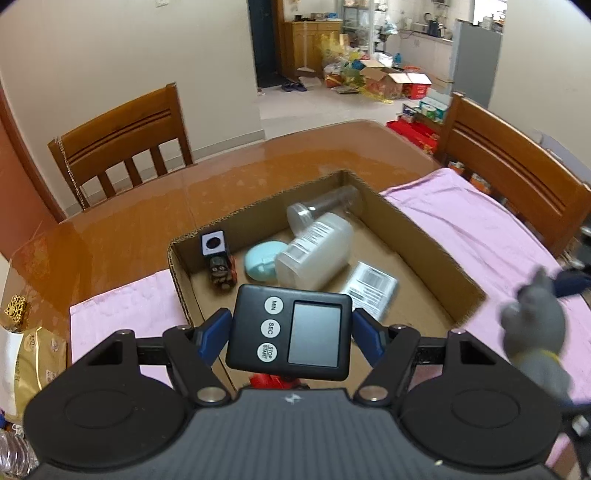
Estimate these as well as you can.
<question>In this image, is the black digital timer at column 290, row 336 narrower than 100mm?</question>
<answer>yes</answer>
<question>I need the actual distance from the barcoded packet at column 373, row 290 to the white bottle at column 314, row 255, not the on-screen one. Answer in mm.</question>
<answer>78mm</answer>
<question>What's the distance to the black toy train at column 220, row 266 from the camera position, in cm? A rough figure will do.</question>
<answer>28cm</answer>
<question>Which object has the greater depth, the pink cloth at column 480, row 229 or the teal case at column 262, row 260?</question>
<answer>the pink cloth</answer>
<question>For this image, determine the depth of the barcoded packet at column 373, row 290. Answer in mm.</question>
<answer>283mm</answer>
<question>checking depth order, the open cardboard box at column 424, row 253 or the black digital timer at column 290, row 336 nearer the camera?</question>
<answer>the black digital timer</answer>
